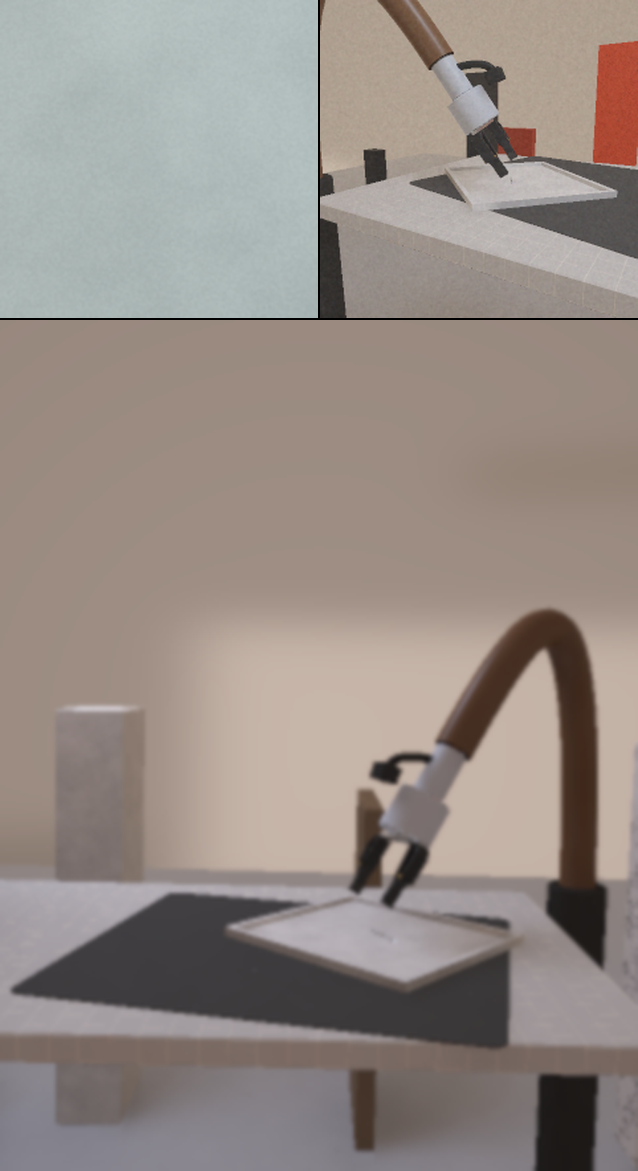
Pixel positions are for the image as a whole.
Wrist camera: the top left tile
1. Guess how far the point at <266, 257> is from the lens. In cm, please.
approximately 19 cm
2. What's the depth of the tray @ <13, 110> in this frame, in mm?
approximately 201 mm
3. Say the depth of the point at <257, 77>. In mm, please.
approximately 205 mm
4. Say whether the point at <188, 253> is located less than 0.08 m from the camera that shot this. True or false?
false
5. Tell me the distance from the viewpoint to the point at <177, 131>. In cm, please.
approximately 20 cm
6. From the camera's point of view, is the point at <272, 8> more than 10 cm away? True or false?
true
